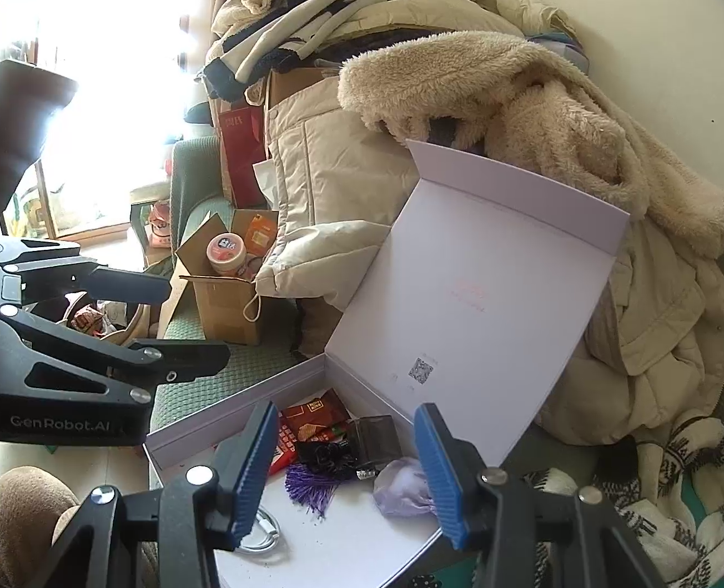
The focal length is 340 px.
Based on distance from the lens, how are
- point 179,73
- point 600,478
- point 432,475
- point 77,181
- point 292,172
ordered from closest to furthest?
point 432,475
point 600,478
point 292,172
point 179,73
point 77,181

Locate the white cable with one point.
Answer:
(270,541)

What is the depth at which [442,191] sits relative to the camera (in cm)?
34.2

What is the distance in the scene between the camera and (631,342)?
318 mm

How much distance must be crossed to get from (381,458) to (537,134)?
364 mm

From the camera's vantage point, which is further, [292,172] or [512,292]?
[292,172]

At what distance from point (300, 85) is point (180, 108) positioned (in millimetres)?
1387

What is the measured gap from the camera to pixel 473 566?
0.22 m

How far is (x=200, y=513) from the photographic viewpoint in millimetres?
58

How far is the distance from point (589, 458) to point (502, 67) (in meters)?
0.46

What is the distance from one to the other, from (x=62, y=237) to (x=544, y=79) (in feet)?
8.11

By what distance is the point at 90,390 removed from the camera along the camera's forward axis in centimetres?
7.5

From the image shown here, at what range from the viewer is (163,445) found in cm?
25.6

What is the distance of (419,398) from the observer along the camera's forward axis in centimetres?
30.0

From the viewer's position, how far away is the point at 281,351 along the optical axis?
0.44 m

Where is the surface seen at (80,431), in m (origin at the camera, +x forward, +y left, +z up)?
(0.068, 0.082, -0.039)

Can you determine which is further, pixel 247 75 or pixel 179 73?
pixel 179 73

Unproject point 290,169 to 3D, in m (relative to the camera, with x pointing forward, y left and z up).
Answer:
(0.451, 0.098, 0.176)
